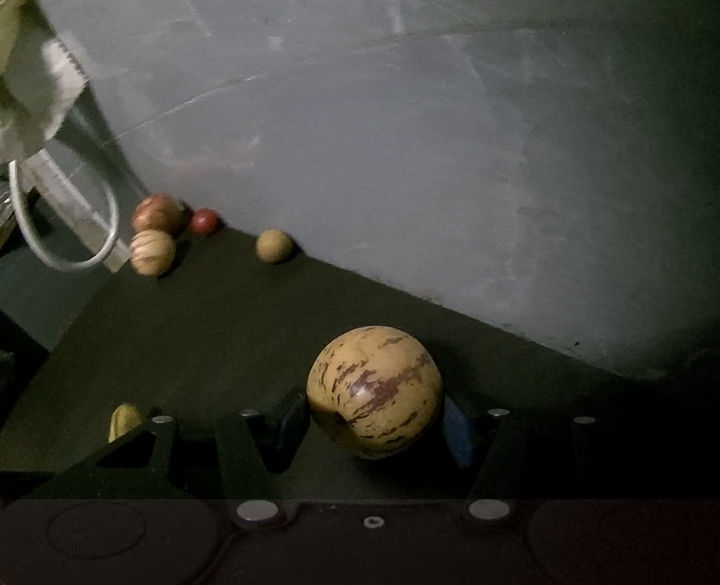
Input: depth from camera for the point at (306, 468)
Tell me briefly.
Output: It's roughly 18.8 centimeters from the lens.
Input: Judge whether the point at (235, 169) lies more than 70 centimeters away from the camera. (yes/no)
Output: no
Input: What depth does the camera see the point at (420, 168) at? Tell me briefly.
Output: That's 15.1 centimeters.
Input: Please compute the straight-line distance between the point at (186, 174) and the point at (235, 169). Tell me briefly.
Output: approx 12.9 centimeters
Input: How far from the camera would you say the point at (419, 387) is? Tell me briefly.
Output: Looks like 12.3 centimeters.
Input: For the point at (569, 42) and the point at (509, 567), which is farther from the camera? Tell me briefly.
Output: The point at (569, 42) is deeper.
